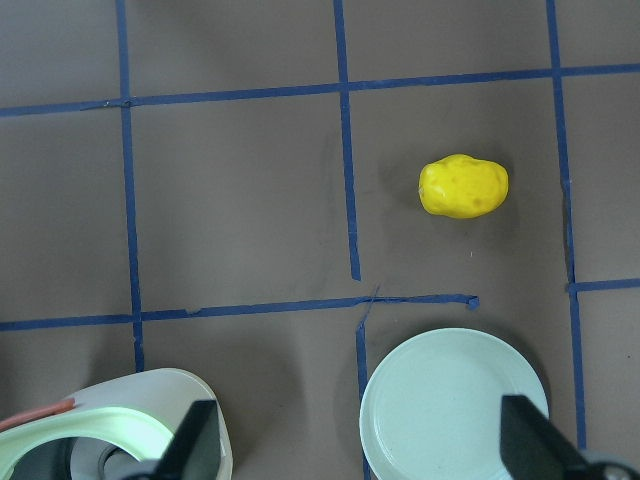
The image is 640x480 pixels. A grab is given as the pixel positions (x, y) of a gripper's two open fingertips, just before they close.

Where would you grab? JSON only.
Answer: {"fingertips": [[459, 228], [461, 148]]}

